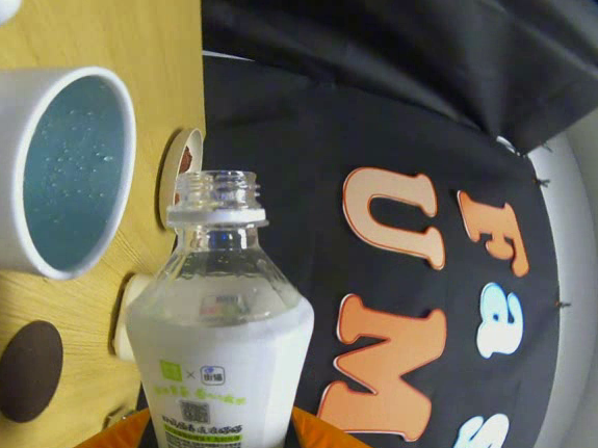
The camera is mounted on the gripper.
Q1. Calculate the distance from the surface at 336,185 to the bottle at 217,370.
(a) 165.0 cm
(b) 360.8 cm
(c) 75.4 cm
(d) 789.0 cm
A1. (c) 75.4 cm

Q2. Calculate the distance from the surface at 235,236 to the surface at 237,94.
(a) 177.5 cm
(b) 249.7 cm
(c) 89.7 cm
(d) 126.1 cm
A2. (c) 89.7 cm

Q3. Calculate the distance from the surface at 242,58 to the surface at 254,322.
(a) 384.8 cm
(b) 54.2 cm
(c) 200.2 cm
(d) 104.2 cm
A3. (d) 104.2 cm

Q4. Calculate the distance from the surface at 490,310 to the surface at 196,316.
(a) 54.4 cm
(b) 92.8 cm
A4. (b) 92.8 cm

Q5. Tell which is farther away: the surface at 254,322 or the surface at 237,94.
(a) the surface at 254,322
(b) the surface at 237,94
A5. (b) the surface at 237,94

